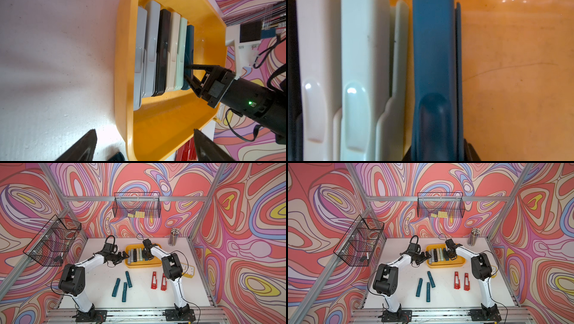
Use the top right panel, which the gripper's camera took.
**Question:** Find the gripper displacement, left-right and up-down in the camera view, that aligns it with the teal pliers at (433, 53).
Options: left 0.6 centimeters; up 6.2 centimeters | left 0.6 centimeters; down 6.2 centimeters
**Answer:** left 0.6 centimeters; up 6.2 centimeters

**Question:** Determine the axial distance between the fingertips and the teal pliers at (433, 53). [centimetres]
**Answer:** 0.7 centimeters.

